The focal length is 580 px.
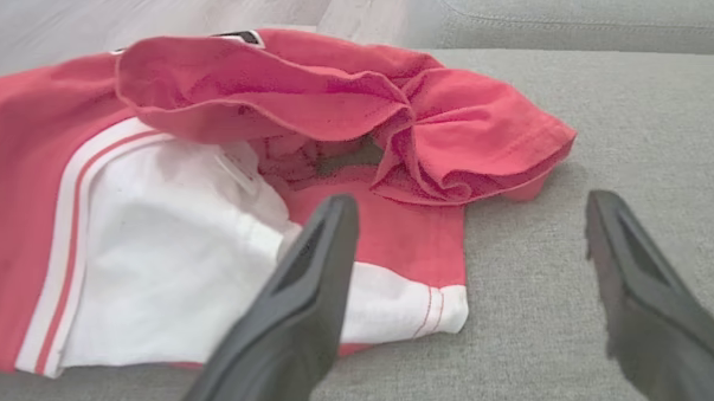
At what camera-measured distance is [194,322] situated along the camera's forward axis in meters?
0.248

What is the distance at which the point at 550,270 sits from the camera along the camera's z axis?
27.7 centimetres

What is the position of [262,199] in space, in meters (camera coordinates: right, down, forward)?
(-0.041, -0.001, 0.270)

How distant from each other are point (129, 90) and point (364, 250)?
11.4 cm

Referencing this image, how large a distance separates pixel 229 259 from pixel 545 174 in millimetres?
163

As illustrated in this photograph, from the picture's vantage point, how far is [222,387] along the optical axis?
75 millimetres

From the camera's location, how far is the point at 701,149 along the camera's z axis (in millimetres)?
332

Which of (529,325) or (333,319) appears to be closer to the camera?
(333,319)

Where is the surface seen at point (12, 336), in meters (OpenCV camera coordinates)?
(-0.132, 0.051, 0.258)

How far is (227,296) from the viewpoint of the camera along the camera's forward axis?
249 millimetres

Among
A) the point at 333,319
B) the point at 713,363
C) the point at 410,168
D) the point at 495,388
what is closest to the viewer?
the point at 713,363

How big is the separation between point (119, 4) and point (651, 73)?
1.449 m

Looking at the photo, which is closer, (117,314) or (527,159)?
(117,314)

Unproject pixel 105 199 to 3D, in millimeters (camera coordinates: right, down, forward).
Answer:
(-95, -2, 246)

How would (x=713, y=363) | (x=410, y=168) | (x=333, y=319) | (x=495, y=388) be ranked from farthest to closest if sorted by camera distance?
1. (x=410, y=168)
2. (x=495, y=388)
3. (x=333, y=319)
4. (x=713, y=363)

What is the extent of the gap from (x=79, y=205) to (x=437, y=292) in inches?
5.80

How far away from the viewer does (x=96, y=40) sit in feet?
4.520

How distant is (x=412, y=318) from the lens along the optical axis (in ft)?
0.821

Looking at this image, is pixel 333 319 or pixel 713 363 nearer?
pixel 713 363

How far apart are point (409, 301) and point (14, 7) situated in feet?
5.371

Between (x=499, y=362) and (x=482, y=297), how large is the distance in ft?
0.106

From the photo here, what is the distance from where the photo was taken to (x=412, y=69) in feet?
1.089

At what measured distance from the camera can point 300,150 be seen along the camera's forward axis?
29.7 cm
